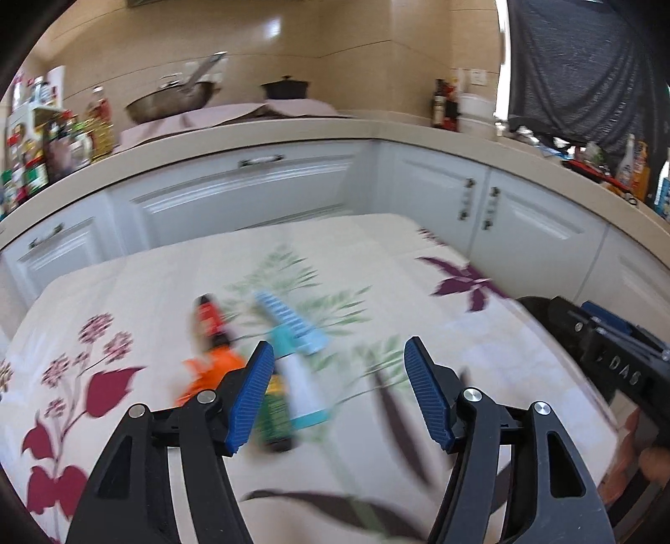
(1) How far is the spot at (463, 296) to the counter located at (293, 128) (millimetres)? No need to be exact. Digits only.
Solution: 569
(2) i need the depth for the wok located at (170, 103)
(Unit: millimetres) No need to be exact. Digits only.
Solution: 475
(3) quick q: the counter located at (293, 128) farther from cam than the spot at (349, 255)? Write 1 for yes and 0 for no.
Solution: 1
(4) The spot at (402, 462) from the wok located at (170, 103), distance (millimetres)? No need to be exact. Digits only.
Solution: 877
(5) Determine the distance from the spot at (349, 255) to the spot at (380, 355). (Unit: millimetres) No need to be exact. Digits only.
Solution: 164
